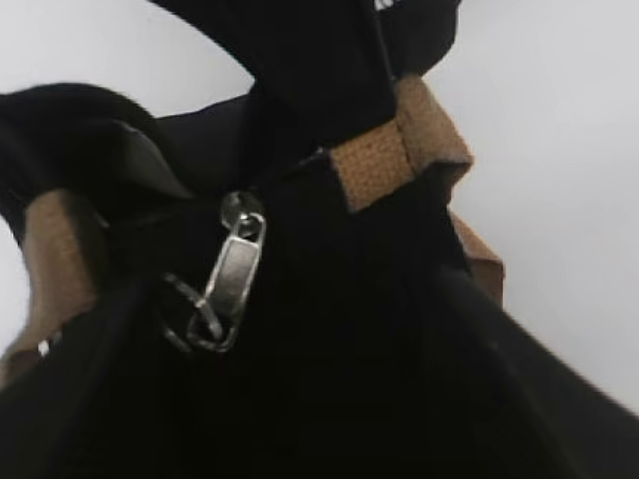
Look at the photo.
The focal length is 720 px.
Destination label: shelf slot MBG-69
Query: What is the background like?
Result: A plain, pale surface.
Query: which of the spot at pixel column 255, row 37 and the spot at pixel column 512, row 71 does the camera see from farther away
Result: The spot at pixel column 512, row 71.
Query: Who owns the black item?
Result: Can't tell from the photo.
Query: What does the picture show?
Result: A close-up of a black fabric item with tan woven trim and a silver zipper pull, against a pale background.
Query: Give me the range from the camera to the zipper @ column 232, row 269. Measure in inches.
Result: 5.8 inches.
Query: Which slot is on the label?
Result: MBG-69
